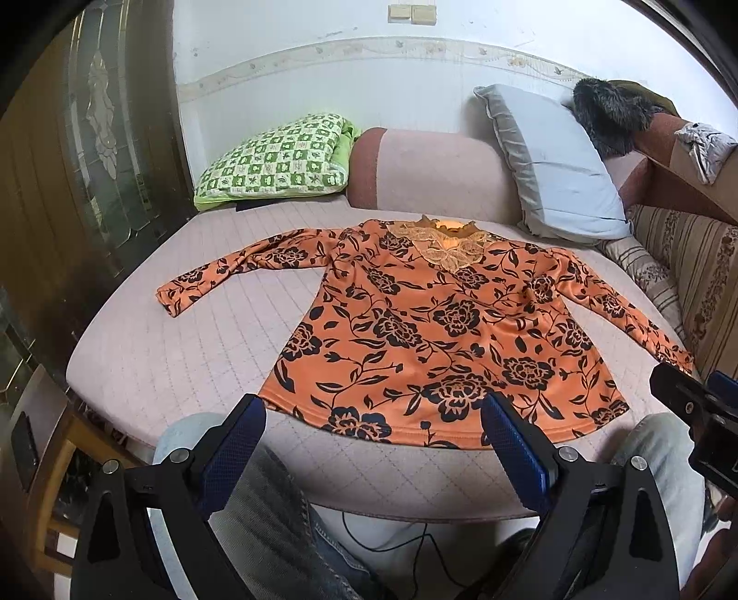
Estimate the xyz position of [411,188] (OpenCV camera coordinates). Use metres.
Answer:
(0.130, -0.375, 0.796)

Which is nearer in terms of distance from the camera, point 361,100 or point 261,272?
point 261,272

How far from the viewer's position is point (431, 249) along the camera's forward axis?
1.994ft

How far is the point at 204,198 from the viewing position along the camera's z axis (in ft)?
2.536

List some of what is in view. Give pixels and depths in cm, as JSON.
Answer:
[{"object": "pink quilted bed", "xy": [152, 351], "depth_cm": 42.7}]

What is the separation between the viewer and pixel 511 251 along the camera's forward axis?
55.6 cm

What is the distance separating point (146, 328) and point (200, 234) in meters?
0.394

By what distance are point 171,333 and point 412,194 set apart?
74.0cm

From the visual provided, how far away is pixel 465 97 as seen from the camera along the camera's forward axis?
764mm

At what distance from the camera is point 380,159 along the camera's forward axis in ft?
2.538

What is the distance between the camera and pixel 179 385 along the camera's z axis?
14.96 inches

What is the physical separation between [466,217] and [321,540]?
34.56 inches

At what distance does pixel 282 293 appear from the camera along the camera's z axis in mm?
534

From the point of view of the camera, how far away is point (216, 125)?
93.5 centimetres

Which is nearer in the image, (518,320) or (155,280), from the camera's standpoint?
(518,320)

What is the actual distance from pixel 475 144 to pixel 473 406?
31.28 inches

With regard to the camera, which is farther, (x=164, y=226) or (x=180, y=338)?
(x=164, y=226)

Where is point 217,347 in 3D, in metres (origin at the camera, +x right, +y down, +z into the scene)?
(-0.260, 0.061, 0.437)
